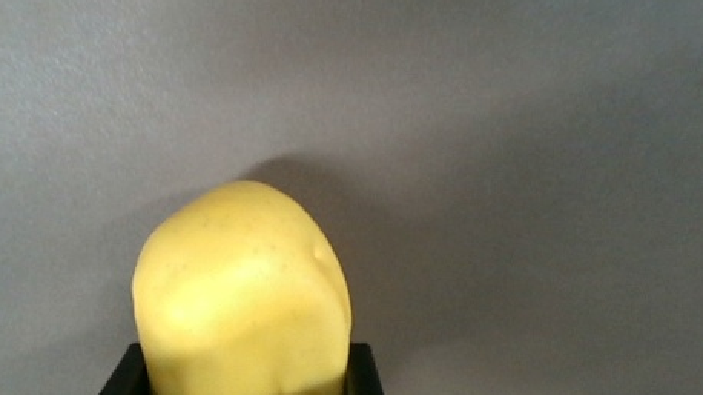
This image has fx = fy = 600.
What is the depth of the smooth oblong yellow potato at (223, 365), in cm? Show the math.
Real span ≈ 4.6 cm
Opposite edges: (149, 376), (347, 348)
Span in pixels = √((347 − 149)² + (376 − 348)²) = 200 px
Distance = focal length × real span / span in pixels = 600 × 4.6 / 200 = 13.8 cm
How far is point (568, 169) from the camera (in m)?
0.159
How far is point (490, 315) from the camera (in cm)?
16.8
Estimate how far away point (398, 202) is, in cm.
16.3
